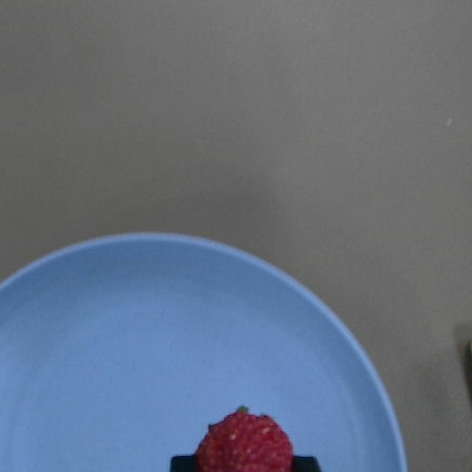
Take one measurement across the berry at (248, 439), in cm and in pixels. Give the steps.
True size ≈ 2.2 cm
Edges: (203, 439), (289, 439)
Size in the image = 289 - 203 = 86 px
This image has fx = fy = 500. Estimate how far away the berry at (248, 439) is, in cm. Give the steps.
Depth = focal length * true size / size in the image = 500 * 2.2 / 86 = 12.8 cm
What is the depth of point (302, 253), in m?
0.255
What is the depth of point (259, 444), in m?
0.124
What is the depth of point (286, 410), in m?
0.251
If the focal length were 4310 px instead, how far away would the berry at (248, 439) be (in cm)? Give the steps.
Depth = focal length * true size / size in the image = 4310 * 2.2 / 86 = 110.3 cm
